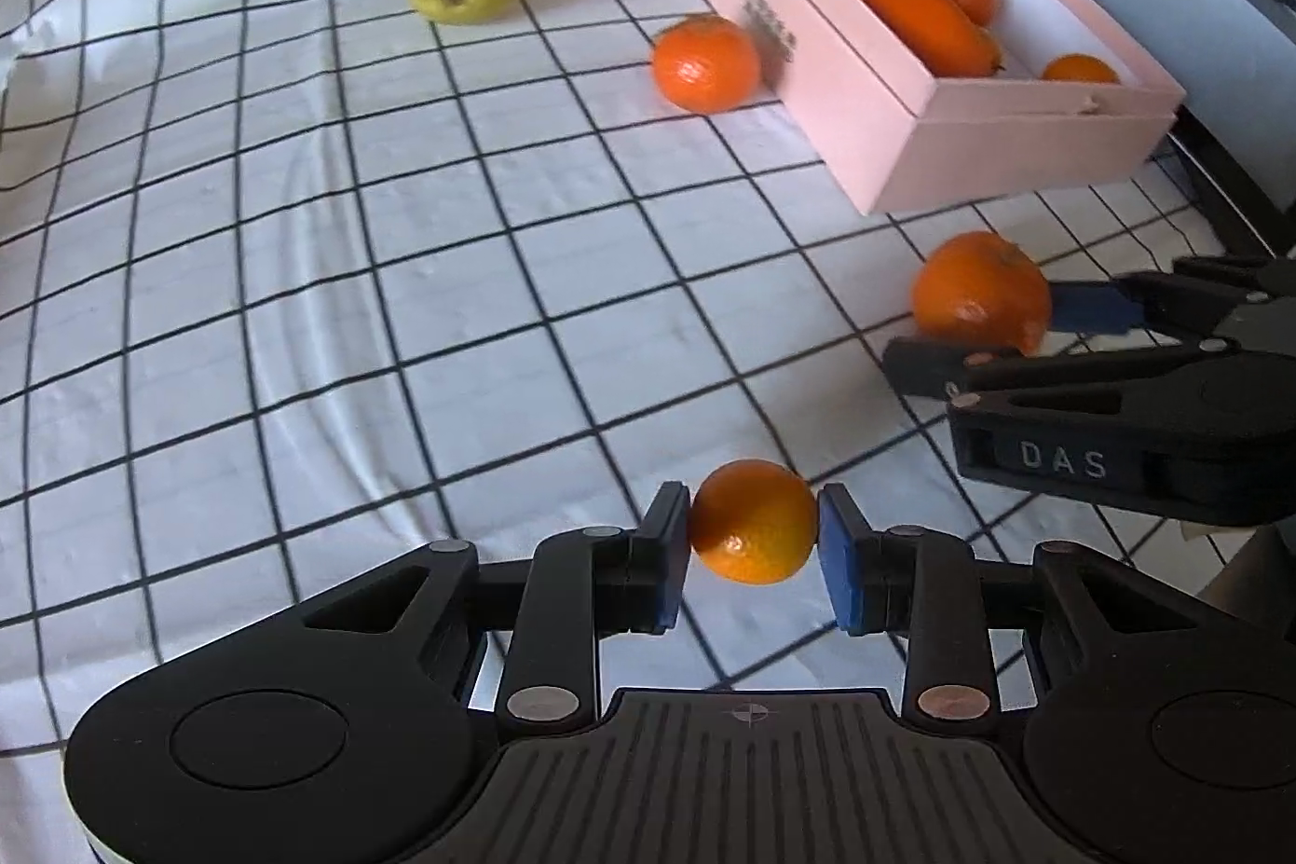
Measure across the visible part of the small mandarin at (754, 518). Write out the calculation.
Physical span ~ 2.6 cm
Edges: (744, 583), (765, 460)
Apparent span = sqrt((765 - 744)**2 + (583 - 460)**2) = 125 px
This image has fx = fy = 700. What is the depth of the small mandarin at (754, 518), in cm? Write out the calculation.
Distance from the camera = focal length * physical span / apparent span = 700 * 2.6 / 125 = 14.6 cm
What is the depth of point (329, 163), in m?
0.217
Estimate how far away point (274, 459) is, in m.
0.156
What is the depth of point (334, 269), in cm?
19.4
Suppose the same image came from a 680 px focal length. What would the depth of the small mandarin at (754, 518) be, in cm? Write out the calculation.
Distance from the camera = focal length * physical span / apparent span = 680 * 2.6 / 125 = 14.1 cm
